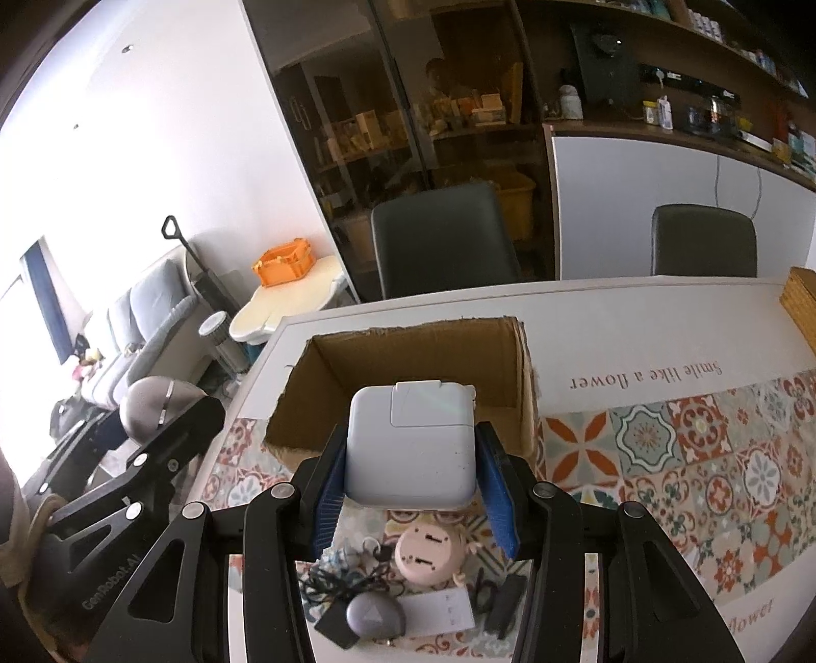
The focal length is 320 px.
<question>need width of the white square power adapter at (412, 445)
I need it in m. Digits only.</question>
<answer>0.041</answer>
